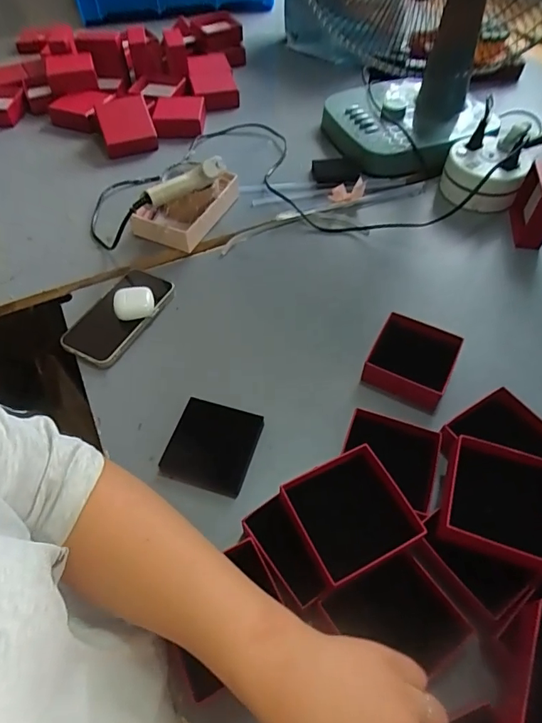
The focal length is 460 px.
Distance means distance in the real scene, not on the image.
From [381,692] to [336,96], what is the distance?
0.944 meters

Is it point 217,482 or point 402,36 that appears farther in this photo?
point 402,36

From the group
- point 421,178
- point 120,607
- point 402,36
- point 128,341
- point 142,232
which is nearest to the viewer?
point 120,607

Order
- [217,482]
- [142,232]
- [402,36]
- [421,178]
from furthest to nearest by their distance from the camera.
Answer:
1. [402,36]
2. [421,178]
3. [142,232]
4. [217,482]

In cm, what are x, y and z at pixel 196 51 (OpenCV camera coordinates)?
(-17.5, -73.0, 108.3)

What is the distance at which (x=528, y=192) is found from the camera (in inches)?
27.38

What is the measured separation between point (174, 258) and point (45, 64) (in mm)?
625

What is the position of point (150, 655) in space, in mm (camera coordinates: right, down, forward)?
(-90, 218, 341)

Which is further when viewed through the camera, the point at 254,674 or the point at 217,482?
the point at 217,482

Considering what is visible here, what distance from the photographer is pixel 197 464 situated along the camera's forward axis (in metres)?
0.465

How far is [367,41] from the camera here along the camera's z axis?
1.086 metres

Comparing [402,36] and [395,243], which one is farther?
[402,36]

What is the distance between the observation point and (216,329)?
657mm

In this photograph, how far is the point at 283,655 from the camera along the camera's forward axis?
0.271m

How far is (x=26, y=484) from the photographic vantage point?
0.290 meters

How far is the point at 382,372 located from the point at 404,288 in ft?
0.728

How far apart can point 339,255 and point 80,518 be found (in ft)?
1.715

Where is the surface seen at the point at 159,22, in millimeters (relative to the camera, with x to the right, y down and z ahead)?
(-297, -904, 1225)

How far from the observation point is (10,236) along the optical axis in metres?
0.684

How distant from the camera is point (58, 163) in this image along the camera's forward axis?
0.829m

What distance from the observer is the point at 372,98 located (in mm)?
888

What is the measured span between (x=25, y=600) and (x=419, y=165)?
809 millimetres

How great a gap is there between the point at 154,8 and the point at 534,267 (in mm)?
1183
